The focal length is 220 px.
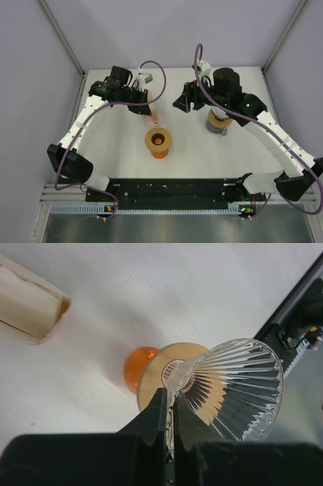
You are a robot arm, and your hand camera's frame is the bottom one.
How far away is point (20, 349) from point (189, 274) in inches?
11.80

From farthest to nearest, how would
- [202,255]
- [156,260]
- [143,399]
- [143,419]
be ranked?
1. [202,255]
2. [156,260]
3. [143,399]
4. [143,419]

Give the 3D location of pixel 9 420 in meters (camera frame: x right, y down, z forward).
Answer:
(-0.219, 0.081, 0.314)

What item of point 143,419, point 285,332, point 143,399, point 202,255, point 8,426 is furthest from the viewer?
point 285,332

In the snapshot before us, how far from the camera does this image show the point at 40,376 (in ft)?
1.054

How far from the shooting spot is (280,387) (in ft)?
0.564

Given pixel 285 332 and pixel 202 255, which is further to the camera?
pixel 285 332

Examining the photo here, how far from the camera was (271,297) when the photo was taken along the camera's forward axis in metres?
0.485

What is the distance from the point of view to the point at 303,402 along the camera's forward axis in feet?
1.934

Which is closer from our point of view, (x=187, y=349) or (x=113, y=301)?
(x=187, y=349)

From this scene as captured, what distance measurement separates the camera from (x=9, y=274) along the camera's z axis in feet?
0.667

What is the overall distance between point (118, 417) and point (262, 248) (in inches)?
17.79

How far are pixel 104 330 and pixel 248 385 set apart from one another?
246 mm

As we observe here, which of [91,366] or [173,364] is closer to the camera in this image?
[173,364]

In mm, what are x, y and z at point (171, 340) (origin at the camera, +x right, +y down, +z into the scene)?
(19, -44, 399)

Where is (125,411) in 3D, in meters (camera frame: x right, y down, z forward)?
(-0.064, 0.083, 0.384)

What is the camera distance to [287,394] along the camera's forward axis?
0.555 meters

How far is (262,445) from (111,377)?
34.7 cm

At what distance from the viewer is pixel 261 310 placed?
18.84 inches

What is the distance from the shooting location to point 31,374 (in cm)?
31.7

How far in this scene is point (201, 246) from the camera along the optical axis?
39.3 centimetres

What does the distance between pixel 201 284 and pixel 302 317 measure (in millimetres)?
284

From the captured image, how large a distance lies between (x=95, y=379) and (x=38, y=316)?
0.154m
